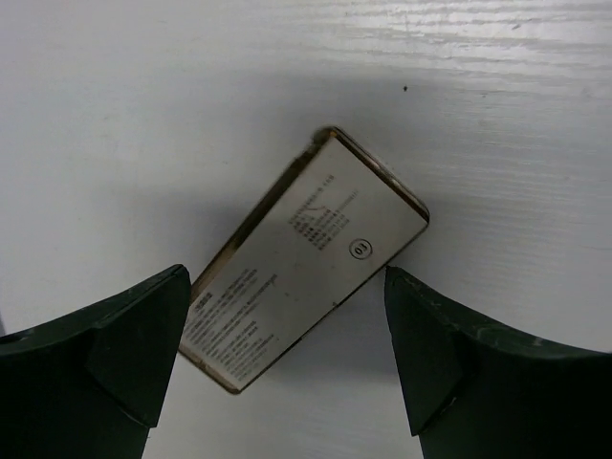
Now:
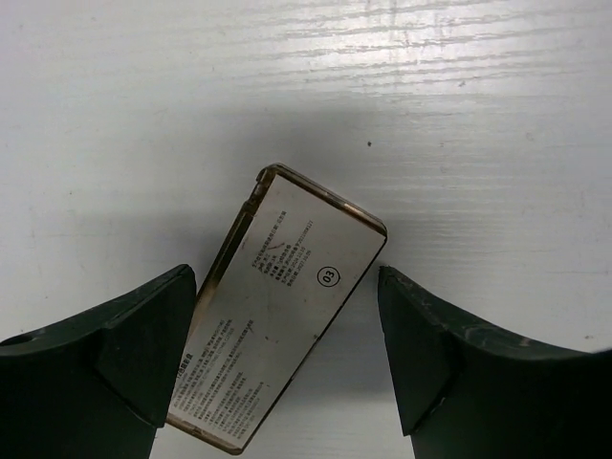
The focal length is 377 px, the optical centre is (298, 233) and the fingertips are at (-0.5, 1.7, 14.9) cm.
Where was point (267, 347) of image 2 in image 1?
[285, 303]
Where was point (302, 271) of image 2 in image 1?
[336, 238]
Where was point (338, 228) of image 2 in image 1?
[381, 202]
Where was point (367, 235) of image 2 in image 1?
[409, 216]
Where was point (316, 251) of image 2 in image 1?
[355, 221]
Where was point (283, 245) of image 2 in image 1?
[323, 208]
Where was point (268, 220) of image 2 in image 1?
[314, 181]
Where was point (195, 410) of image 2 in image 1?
[204, 346]
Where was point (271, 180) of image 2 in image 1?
[325, 141]
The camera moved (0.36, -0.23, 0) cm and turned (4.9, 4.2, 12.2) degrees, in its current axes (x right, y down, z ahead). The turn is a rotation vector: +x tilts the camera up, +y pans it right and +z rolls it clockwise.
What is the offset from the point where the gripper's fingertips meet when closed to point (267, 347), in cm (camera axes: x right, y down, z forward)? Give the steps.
Match in image 1: (285, 303)
Lens distortion: small
Corrected for the turn = (285, 303) rotated by (-4.9, -4.2, -12.2) degrees = (276, 341)
Disparity in x = 276 − 267 = 9 px, too small to triangulate
Estimated depth ≈ 15.5 cm
Right of the camera = (x − centre x) × depth ÷ focal length = (267 − 298) × 15.5 ÷ 377 = -1.3 cm
Down from the camera = (y − centre y) × depth ÷ focal length = (347 − 233) × 15.5 ÷ 377 = 4.7 cm
From the fingertips = (right, down, depth) − fingertips = (-1.3, 4.7, 15.5) − (-0.5, 1.7, 14.9) = (-0.8, 3.0, 0.6) cm
Between the fingers? no
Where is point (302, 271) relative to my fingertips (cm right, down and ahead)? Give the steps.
Match in image 1: (336, 238)
Lens distortion: small
Corrected for the turn = (336, 238) rotated by (-4.9, -4.2, -12.2) degrees = (312, 265)
Disparity in x = 312 − 302 = 10 px
Pixels from centre = 312 − 298 = 14 px
Depth = (focal length × move right − pixels from centre × move ahead) ÷ disparity = (377 × 0.36 − 14 × 0) ÷ 10 = (135.72 − 0) ÷ 10 = 135.72 ÷ 10 = 13.6 cm
Right of the camera = (x − centre x) × depth ÷ focal length = (302 − 298) × 13.6 ÷ 377 = 0.1 cm
Down from the camera = (y − centre y) × depth ÷ focal length = (271 − 233) × 13.6 ÷ 377 = 1.4 cm
From the fingertips = (right, down, depth) − fingertips = (0.1, 1.4, 13.6) − (-0.5, 1.7, 14.9) = (0.6, -0.3, -1.3) cm
Between the fingers? maybe
